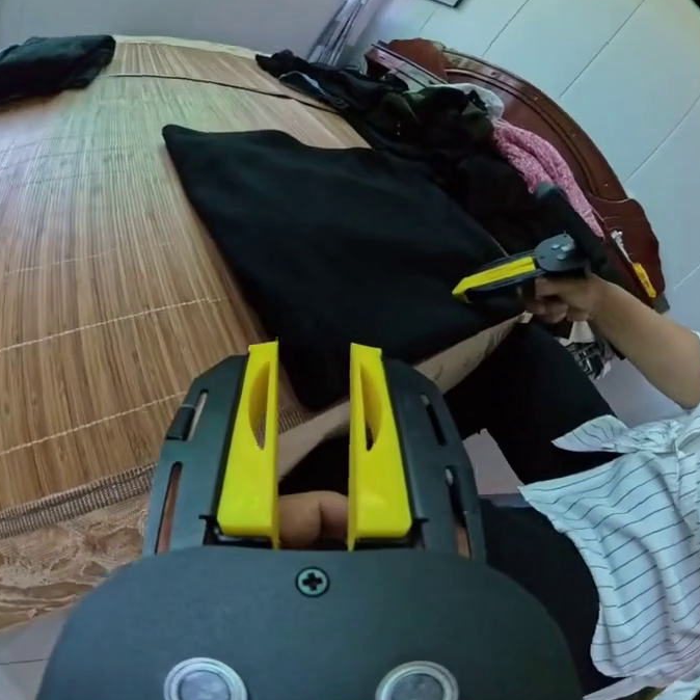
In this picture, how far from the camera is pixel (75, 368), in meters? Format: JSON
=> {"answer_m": 0.136}
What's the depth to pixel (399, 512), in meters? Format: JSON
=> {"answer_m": 0.066}
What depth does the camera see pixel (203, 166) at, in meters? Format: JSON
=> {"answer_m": 0.262}
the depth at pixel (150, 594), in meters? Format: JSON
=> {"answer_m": 0.035}
